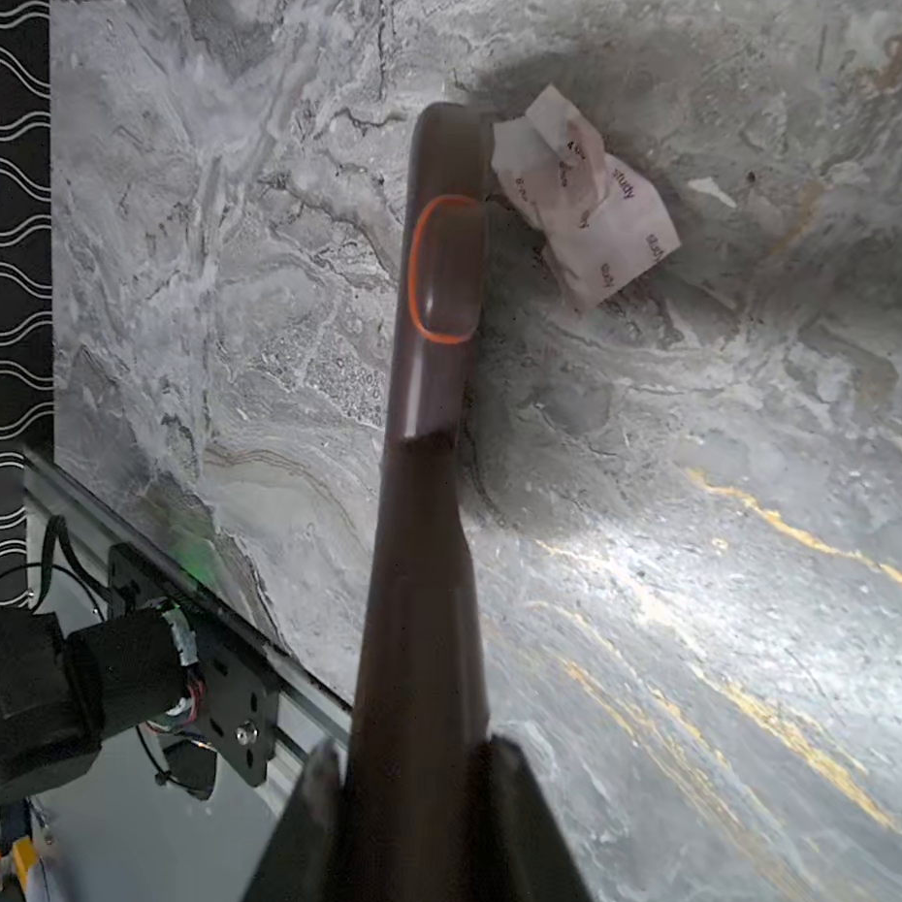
(1) After mirroring the image left-to-right, would the brush at (438, 276) sit to the left or right of the paper scraps at (589, 206)?
Solution: right
(2) Which of the two gets the larger horizontal pixel coordinate, the brush at (438, 276) or the paper scraps at (589, 206)?
Solution: the paper scraps
